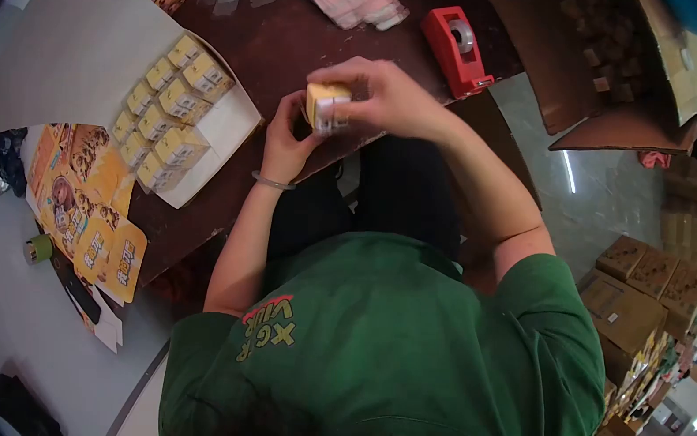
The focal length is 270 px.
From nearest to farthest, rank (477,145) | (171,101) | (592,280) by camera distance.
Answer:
(477,145) < (171,101) < (592,280)

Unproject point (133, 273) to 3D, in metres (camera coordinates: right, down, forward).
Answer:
(-0.448, 0.115, 0.423)

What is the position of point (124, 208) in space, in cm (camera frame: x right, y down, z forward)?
(-43.0, -1.8, 39.0)

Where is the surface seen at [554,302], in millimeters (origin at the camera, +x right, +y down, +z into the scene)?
(205, 85, 204)

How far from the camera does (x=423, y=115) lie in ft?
0.777

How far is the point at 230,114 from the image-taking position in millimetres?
384

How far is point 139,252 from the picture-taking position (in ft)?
1.364

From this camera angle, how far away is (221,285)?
36.2cm

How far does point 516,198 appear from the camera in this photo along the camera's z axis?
0.287m

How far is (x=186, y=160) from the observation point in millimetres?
357

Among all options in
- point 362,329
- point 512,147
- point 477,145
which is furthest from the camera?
point 512,147

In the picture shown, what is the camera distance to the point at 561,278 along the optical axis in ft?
0.759

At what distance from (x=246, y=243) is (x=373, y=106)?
0.250 metres

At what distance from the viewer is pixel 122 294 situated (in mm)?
427

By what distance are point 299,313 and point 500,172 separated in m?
0.267

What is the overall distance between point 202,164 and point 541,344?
1.648 ft

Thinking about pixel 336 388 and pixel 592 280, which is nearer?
pixel 336 388

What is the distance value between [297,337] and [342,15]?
17.81 inches

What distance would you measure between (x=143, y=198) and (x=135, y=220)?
51 millimetres

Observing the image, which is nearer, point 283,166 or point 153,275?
point 283,166

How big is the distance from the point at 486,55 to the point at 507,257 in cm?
36.5

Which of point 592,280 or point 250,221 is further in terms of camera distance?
point 592,280

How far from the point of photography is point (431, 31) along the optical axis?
342 mm
